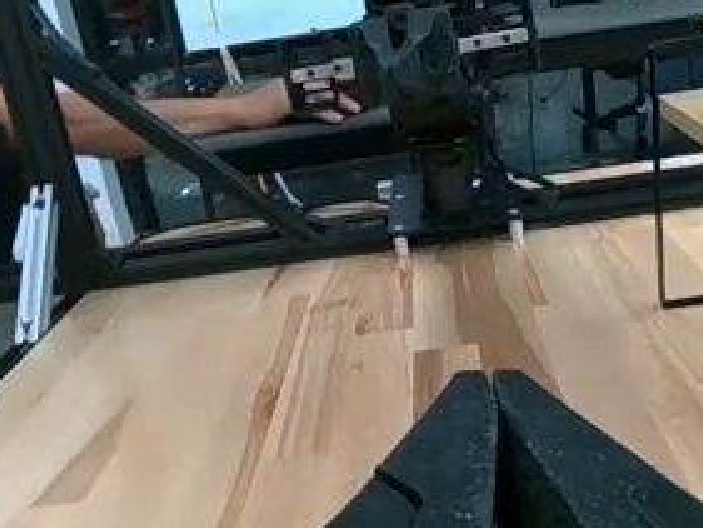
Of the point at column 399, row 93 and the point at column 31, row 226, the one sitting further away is the point at column 31, row 226.
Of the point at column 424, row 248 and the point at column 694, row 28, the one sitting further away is the point at column 694, row 28.
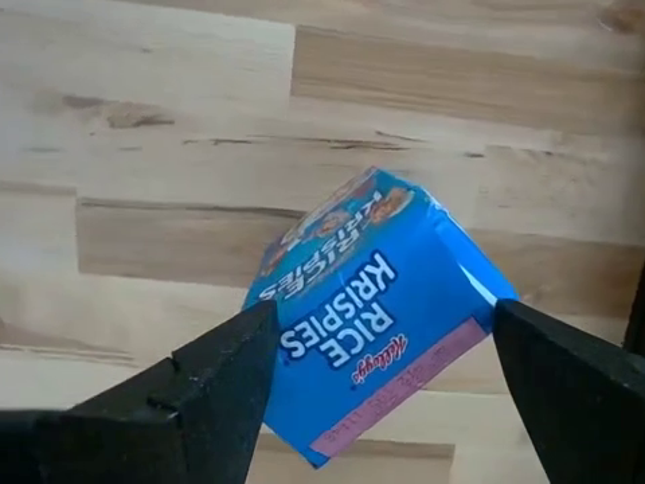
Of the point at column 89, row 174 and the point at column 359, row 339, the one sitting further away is the point at column 89, row 174.
